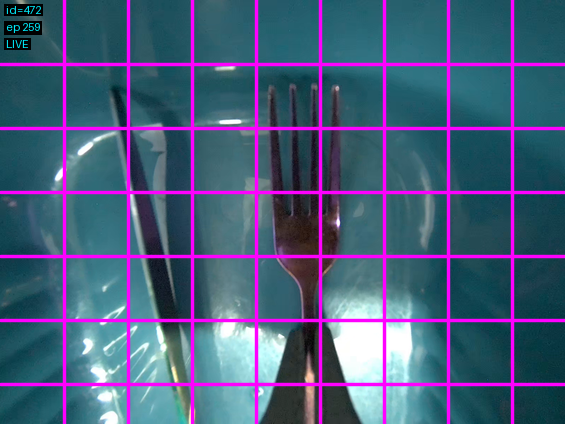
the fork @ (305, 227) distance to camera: 8 cm
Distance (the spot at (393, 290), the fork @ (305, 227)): 4 cm
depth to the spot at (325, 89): 7 cm
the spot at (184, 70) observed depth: 7 cm
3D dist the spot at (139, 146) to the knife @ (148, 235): 3 cm
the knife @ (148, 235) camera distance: 9 cm
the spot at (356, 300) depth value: 9 cm
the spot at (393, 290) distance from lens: 9 cm
